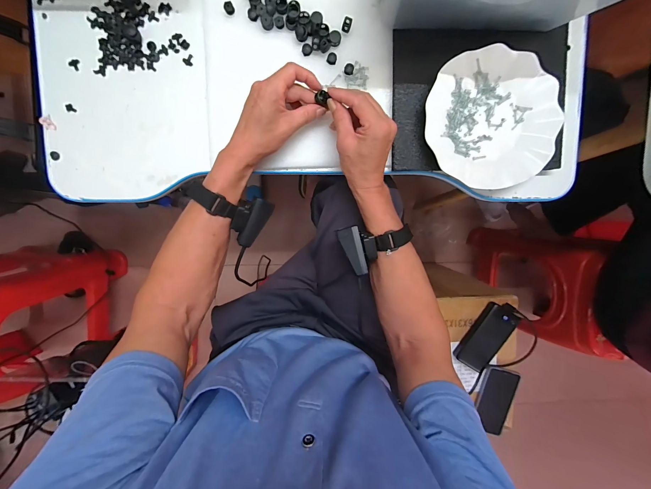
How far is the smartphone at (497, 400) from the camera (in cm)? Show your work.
Edges: (505, 369), (485, 431)
True size across the view ≈ 15.4 cm
Size in pixels = √((505 − 485)² + (431 − 369)²) = 65 px
Focal length ≈ 280 px
Depth = focal length × true size ÷ size in pixels = 280 × 15.4 ÷ 65 = 66.3 cm
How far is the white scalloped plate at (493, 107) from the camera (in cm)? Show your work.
Edges: (496, 43), (495, 190)
True size across the view ≈ 20.5 cm
Size in pixels = √((496 − 495)² + (190 − 43)²) = 147 px
Depth = focal length × true size ÷ size in pixels = 280 × 20.5 ÷ 147 = 39.0 cm
